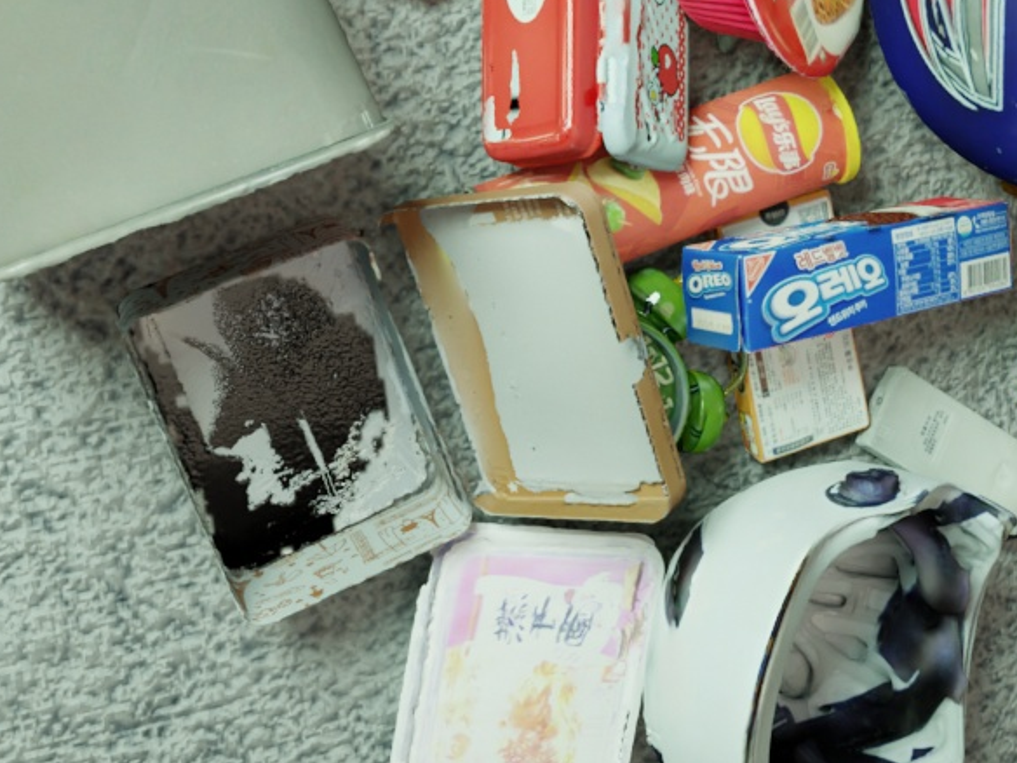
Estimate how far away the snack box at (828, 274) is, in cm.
90.8
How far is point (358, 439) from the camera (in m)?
0.750
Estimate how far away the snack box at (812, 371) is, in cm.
95.0
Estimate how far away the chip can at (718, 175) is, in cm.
88.4
